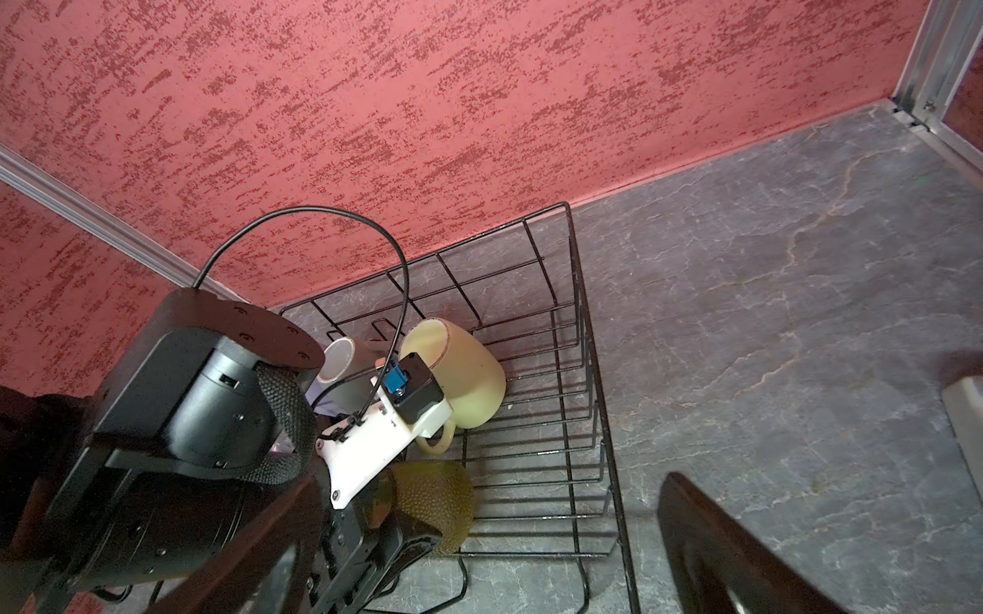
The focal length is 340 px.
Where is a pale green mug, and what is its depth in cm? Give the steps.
Position in the image: (469, 381)
Edge pixels: (442, 318), (464, 429)
Apparent size = √((464 − 442)² + (429 − 318)²) = 113 px
True size ≈ 11.3 cm
Depth = focal length × true size ÷ apparent size = 340 × 11.3 ÷ 113 = 34.0 cm
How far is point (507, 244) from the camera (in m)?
0.547
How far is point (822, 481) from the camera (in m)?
0.252
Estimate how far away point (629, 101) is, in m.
0.432
